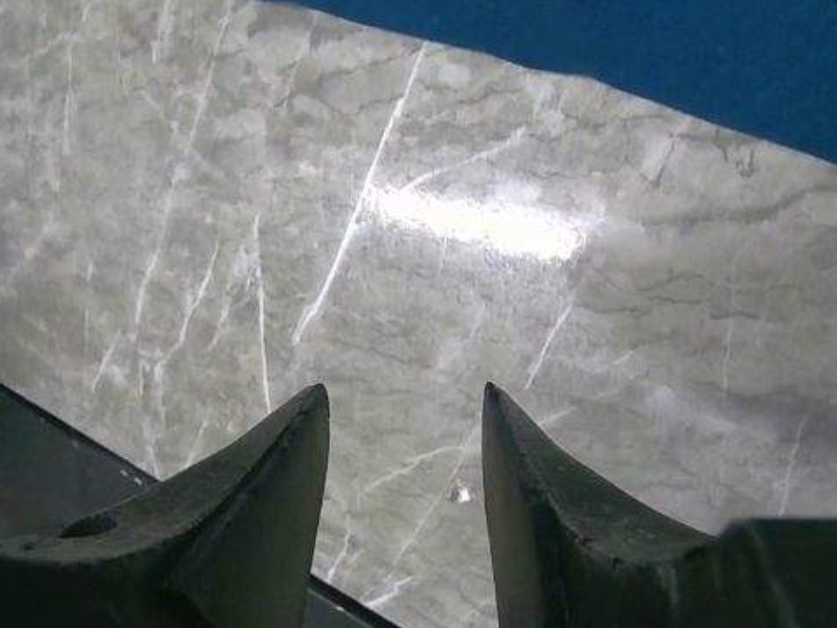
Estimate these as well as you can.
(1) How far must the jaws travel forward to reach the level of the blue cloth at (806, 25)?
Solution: 2.3in.
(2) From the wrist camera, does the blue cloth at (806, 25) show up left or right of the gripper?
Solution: Right.
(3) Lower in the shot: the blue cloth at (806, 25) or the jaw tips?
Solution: The jaw tips.
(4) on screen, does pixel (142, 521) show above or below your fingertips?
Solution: Below.
